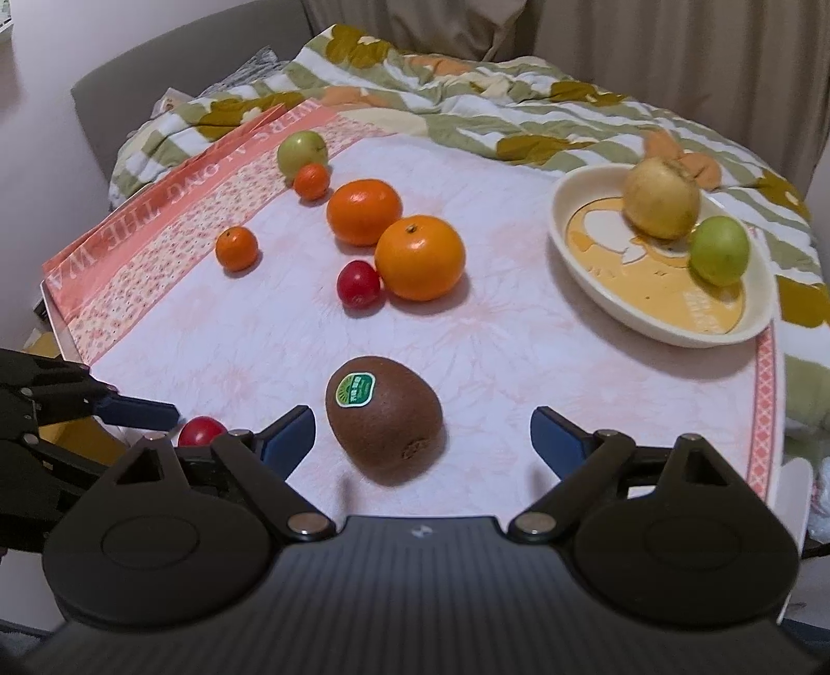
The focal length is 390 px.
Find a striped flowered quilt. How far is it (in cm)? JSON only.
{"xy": [466, 104], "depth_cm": 86.4}
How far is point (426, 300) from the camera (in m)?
0.247
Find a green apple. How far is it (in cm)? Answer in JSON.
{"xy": [302, 150], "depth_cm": 34.8}
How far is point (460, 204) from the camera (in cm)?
32.6
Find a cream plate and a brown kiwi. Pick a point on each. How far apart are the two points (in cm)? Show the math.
Cream plate: at (616, 306), depth ≈ 20.5 cm
Brown kiwi: at (385, 425), depth ≈ 16.6 cm
Difference across the image ≈ 14.0 cm
Depth difference = 20.5 - 16.6 = 3.9 cm
Distance = √(difference across the image² + depth difference²) = √(14.0² + 3.9²) = 14.5 cm
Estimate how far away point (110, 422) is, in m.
0.163
